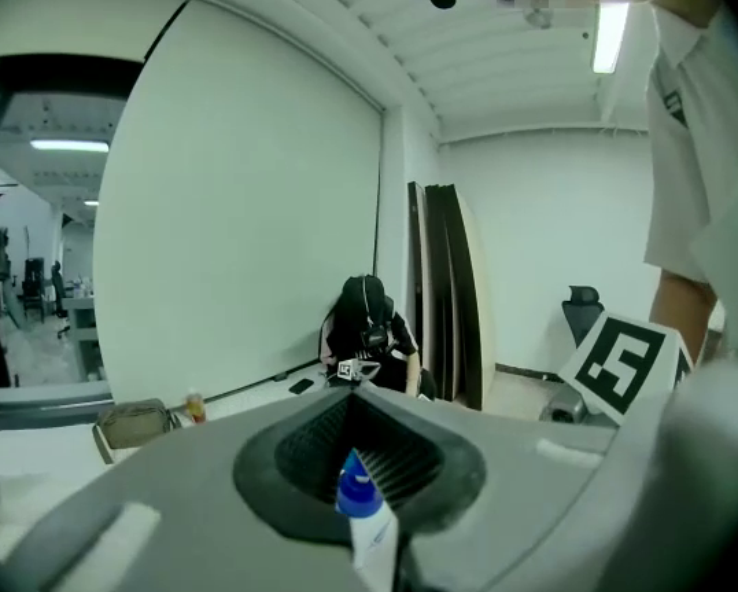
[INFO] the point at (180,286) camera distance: 59.2 cm.
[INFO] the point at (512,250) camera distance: 199.8 cm.
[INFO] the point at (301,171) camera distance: 97.5 cm.
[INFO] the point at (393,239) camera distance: 161.1 cm.
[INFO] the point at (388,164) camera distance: 156.4 cm.
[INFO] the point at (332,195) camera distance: 119.0 cm.
